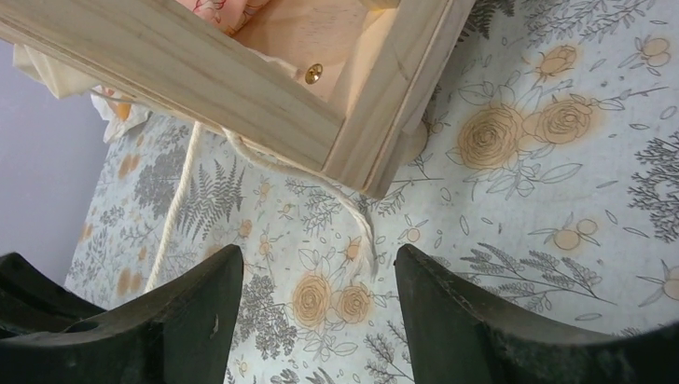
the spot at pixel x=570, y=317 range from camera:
19.8 cm
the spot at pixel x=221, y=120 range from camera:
12.6 cm
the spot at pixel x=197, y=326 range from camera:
9.2 cm
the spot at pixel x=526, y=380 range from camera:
5.5 cm
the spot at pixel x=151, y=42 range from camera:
10.7 cm
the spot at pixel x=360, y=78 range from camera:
16.2 cm
